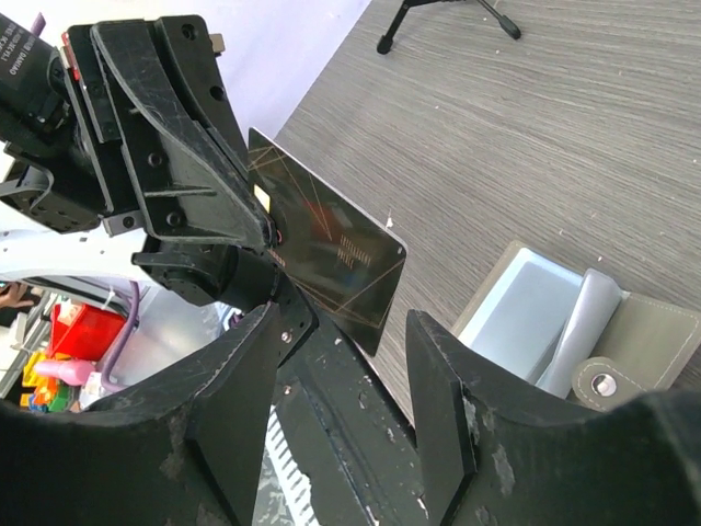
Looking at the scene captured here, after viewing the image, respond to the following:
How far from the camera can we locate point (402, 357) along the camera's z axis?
379 mm

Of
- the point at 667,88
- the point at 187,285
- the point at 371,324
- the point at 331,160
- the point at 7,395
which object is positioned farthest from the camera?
the point at 7,395

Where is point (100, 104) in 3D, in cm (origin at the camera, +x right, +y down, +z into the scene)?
(-11.4, -7.2, 21.4)

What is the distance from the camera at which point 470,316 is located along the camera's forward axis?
348 millimetres

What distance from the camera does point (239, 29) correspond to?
662 millimetres

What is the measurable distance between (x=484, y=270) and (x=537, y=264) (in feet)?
0.152

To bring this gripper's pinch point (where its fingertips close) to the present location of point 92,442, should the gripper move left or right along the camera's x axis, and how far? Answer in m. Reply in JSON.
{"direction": "left", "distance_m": 0.021}

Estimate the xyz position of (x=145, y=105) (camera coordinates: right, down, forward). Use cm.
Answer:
(-8.8, -6.8, 20.2)

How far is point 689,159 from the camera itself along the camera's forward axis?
0.942 feet

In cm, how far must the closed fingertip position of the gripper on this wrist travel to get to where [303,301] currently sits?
33.4

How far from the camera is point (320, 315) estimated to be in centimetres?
46.7

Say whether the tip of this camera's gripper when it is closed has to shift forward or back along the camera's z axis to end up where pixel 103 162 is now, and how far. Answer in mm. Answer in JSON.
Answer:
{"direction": "forward", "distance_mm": 80}

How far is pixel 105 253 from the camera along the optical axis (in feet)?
1.456

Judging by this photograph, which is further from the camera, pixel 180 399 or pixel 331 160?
pixel 331 160

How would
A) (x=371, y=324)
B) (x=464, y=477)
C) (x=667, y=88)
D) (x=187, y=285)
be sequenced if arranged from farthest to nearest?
(x=187, y=285) → (x=667, y=88) → (x=371, y=324) → (x=464, y=477)

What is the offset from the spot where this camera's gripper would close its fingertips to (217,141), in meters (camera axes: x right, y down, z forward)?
(-0.054, -0.070, 0.058)

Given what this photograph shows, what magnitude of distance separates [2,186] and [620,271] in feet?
1.371

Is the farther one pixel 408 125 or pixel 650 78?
pixel 408 125

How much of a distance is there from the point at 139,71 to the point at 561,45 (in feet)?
1.112

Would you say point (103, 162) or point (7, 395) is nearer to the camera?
point (103, 162)

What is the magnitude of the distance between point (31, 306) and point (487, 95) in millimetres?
1276

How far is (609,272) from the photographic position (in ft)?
0.965

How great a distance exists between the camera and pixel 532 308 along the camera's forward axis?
1.007ft

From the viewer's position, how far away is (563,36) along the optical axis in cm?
39.3

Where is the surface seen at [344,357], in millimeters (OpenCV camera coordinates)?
(-5, 84, 422)

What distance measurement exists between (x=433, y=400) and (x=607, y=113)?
0.321m

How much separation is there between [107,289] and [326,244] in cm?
72.1
